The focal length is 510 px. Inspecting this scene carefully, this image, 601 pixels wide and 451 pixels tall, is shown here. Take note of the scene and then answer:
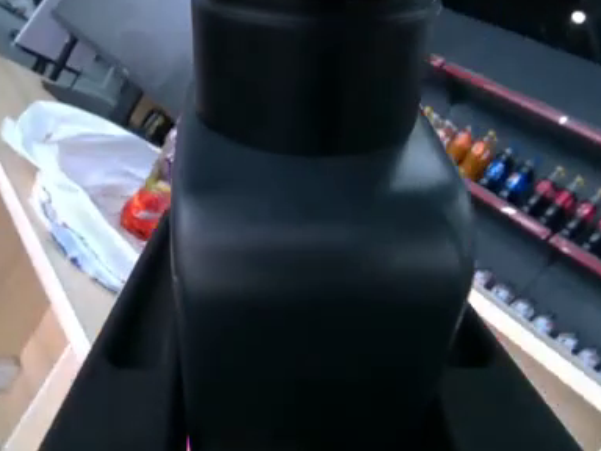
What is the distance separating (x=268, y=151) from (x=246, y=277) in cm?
1.8

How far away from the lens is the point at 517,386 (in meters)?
0.084

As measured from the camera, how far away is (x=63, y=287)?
0.446m

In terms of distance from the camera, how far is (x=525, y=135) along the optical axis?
2.080 metres

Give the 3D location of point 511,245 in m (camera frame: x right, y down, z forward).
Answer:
(0.731, 0.070, 1.885)

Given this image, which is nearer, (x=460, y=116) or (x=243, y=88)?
(x=243, y=88)

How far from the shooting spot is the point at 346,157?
69 mm

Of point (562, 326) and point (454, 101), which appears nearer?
point (562, 326)

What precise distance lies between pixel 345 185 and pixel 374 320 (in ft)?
0.057

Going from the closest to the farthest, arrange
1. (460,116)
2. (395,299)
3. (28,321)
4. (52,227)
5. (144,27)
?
(395,299), (52,227), (144,27), (28,321), (460,116)

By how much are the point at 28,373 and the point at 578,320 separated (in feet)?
5.273

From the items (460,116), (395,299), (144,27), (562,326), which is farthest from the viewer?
(460,116)

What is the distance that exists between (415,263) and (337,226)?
0.010 metres

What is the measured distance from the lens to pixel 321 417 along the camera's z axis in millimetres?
76

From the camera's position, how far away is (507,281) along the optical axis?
1805mm

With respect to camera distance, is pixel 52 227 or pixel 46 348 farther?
pixel 46 348

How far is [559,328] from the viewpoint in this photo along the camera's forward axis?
5.473 feet

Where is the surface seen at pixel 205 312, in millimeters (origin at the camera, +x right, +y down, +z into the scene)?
(-12, 11, 63)

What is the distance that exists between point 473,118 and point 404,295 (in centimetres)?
228.6

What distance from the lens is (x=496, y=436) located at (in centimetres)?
7.6

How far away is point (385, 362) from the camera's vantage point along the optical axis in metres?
0.070

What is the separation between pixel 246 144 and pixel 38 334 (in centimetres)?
145.7

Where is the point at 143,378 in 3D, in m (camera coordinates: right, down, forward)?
(-0.024, 0.023, 0.076)
